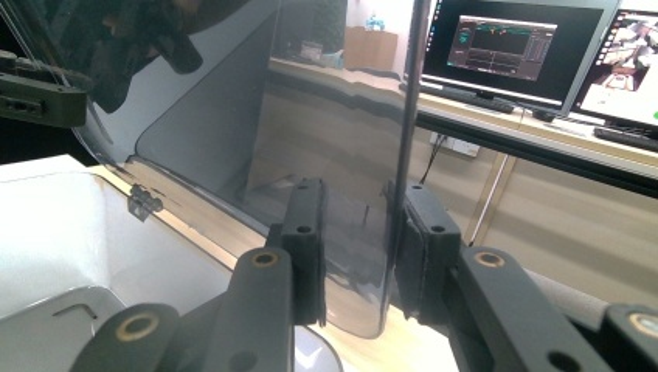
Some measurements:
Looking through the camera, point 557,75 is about 1.263 m away.
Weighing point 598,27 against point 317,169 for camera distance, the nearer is point 317,169.
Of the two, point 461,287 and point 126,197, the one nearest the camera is point 461,287.
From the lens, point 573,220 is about 1.088 m away.
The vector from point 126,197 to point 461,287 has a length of 0.214 m.
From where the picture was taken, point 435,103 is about 1.199 m away.
